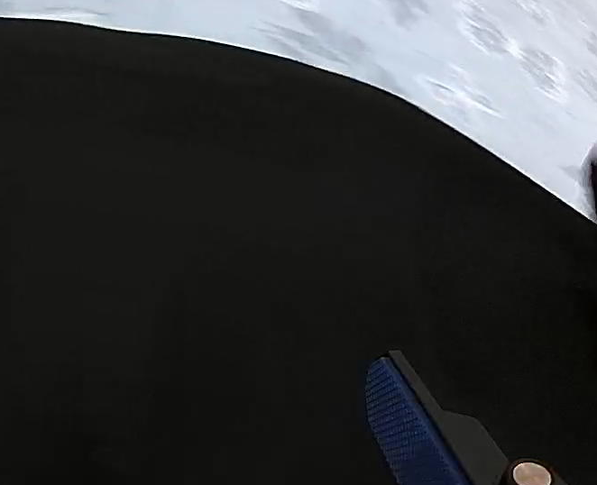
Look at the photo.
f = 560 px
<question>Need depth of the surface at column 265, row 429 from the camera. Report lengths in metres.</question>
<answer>0.186</answer>
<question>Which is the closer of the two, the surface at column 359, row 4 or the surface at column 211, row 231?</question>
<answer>surface at column 211, row 231</answer>
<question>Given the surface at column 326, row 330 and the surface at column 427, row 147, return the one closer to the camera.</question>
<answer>surface at column 326, row 330</answer>
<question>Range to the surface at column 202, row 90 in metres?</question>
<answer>0.241</answer>
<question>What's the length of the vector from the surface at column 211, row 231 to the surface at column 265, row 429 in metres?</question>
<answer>0.079</answer>
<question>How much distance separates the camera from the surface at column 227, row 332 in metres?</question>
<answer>0.198</answer>
